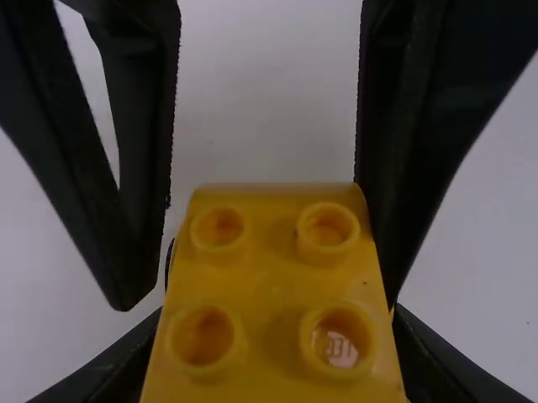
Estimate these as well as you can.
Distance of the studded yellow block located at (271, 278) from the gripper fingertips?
~0.042 meters
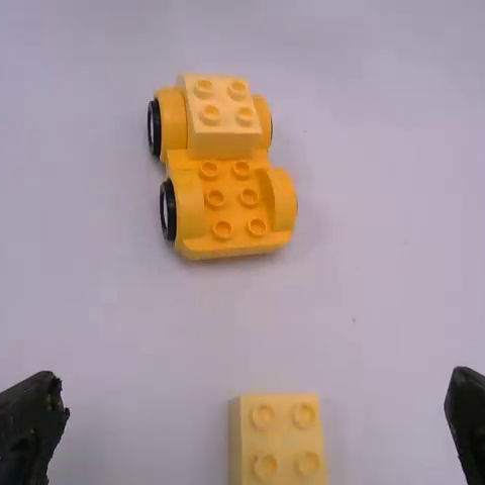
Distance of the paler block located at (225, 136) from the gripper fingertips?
~0.118 meters
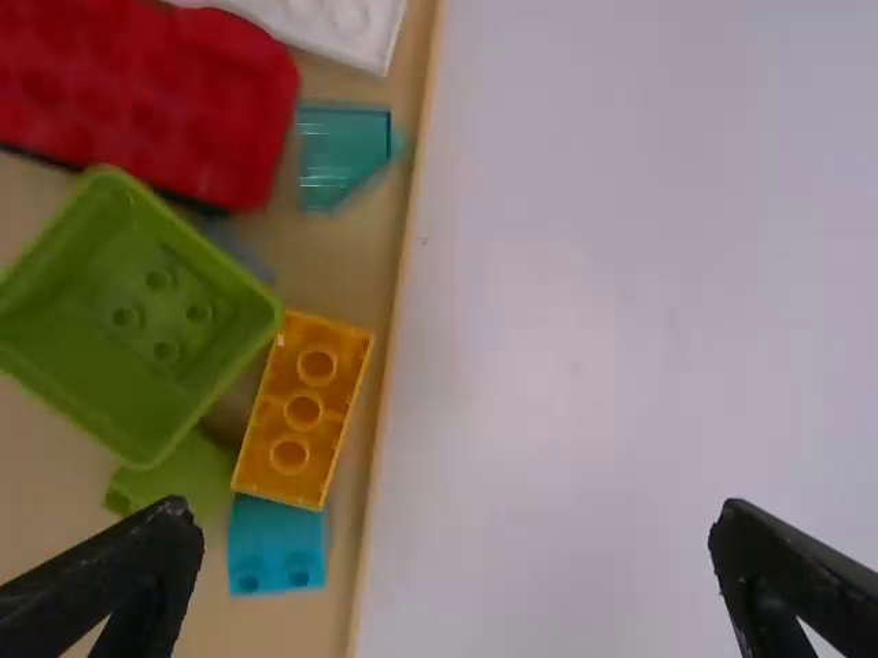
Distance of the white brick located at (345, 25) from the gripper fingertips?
~0.167 meters
